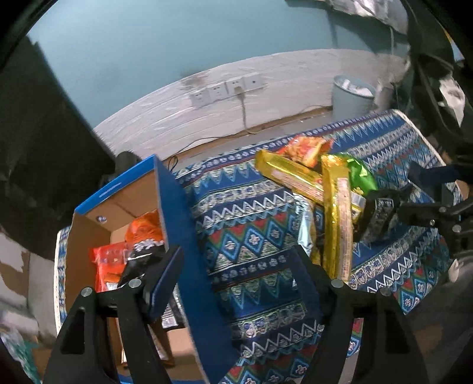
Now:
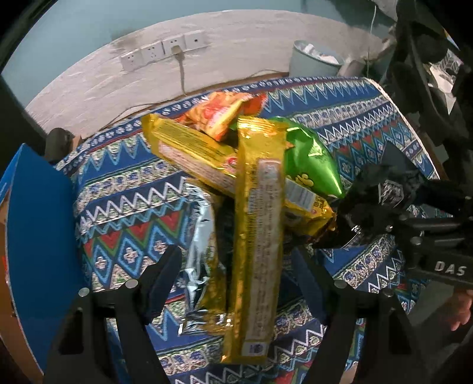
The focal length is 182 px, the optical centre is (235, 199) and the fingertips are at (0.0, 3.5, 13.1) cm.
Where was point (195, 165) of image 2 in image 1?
[298, 183]
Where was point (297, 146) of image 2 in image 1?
[353, 171]
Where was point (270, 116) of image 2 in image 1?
[334, 152]
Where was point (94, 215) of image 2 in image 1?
[221, 214]
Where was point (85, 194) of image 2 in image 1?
[209, 200]
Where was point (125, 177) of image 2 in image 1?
[243, 190]
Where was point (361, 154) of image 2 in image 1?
[393, 173]
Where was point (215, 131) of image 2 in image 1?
[309, 162]
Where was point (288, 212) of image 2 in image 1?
[352, 209]
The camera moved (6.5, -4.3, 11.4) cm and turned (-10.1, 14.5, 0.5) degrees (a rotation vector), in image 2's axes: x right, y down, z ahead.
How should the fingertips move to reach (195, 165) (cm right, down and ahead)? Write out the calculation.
Same point in image 1: (298, 183)
Lens distortion: too large to triangulate
Estimated depth ≈ 16.3 cm
Right of the camera = (x − centre x) × depth ÷ focal length = (195 − 235) × 16.3 ÷ 182 = -3.6 cm
Down from the camera = (y − centre y) × depth ÷ focal length = (165 − 199) × 16.3 ÷ 182 = -3.0 cm
From the fingertips = (right, down, depth) − fingertips = (-3.6, -3.0, 16.3) − (0.0, 3.5, 13.1) = (-3.6, -6.5, 3.2) cm
Between the fingers? no
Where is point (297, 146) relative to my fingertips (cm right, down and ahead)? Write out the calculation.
Same point in image 1: (353, 171)
Lens distortion: too large to triangulate
Estimated depth ≈ 16.1 cm
Right of the camera ≈ 6.0 cm
Down from the camera ≈ -5.0 cm
From the fingertips = (right, down, depth) − fingertips = (6.0, -5.0, 16.1) − (0.0, 3.5, 13.1) = (6.0, -8.5, 3.0) cm
Between the fingers? no
